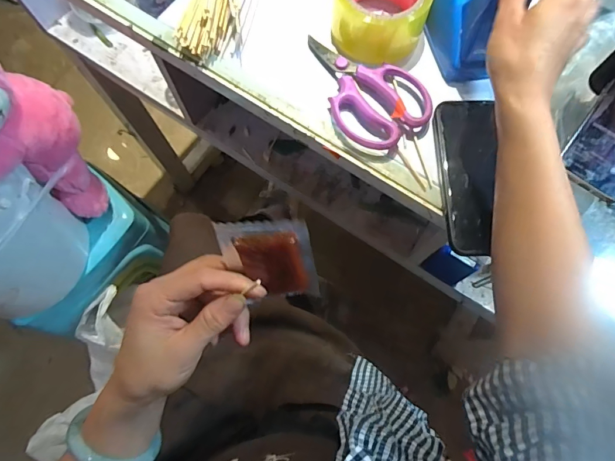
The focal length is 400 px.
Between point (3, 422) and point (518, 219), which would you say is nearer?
point (518, 219)

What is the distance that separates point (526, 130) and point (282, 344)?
0.380 meters

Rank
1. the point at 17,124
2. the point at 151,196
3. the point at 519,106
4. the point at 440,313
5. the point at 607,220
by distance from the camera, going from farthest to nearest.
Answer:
the point at 151,196, the point at 440,313, the point at 17,124, the point at 607,220, the point at 519,106

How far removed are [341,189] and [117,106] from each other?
531 mm

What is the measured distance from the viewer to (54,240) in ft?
1.990

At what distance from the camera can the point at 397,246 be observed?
546 millimetres

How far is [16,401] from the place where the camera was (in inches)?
42.35

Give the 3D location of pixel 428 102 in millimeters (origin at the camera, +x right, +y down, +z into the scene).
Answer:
(121, -127, 390)

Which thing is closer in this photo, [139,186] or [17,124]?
[17,124]

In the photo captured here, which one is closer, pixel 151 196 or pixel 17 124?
pixel 17 124

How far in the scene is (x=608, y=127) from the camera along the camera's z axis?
381 mm

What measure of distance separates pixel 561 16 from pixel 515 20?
31 millimetres

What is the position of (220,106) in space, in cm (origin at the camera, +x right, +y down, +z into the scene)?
(-13.1, -18.7, 60.5)

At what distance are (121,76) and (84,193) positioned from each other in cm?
19.1

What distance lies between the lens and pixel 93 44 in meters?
0.637

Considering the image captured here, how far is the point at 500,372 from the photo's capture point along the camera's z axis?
0.853 ft

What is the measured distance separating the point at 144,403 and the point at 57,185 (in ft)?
1.435

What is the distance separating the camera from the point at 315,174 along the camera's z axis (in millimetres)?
567

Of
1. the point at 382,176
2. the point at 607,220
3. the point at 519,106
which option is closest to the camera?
the point at 519,106

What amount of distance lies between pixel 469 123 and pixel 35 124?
51.1 cm

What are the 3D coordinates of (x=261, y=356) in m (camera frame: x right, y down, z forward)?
(-0.059, 0.164, 0.517)

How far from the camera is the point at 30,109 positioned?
49.7 centimetres

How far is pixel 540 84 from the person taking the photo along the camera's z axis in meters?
0.292
